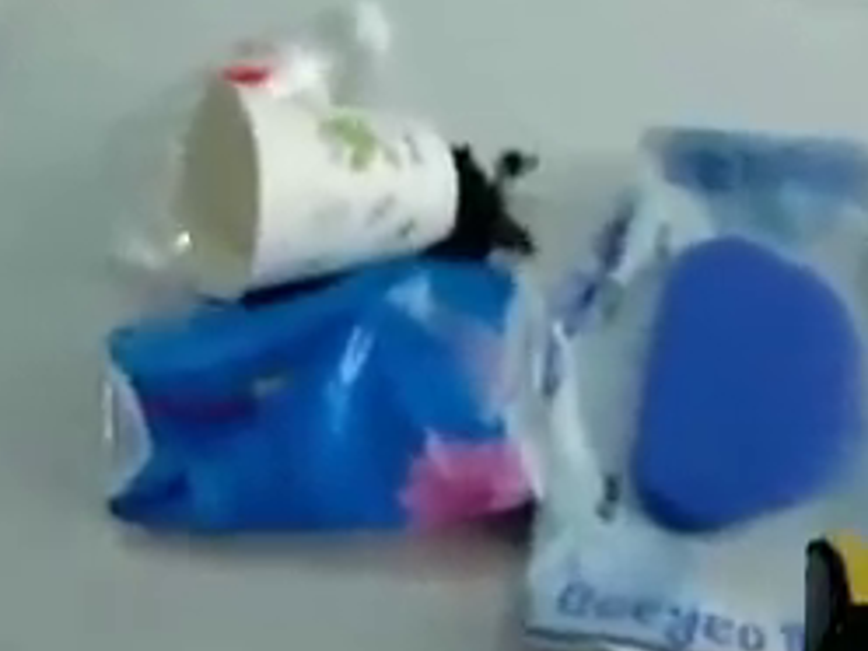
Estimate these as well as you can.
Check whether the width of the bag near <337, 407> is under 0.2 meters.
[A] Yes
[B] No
[A]
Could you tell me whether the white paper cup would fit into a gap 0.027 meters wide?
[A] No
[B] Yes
[A]
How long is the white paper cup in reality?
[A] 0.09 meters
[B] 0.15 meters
[A]
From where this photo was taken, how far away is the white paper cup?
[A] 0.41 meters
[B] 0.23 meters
[B]
